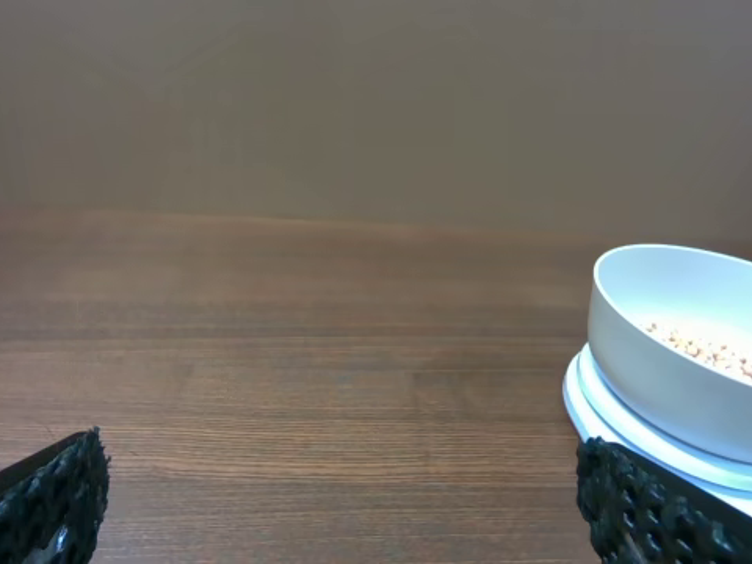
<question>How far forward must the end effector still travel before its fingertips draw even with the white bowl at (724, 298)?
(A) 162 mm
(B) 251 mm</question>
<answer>(B)</answer>
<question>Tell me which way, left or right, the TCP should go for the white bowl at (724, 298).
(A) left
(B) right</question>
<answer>(B)</answer>
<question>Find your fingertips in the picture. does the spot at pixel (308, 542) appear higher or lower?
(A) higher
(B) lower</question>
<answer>(B)</answer>
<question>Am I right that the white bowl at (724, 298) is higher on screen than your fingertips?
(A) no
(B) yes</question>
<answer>(B)</answer>
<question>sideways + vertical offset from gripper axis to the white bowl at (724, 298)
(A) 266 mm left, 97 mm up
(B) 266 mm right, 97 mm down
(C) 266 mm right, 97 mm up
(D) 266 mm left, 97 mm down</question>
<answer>(B)</answer>
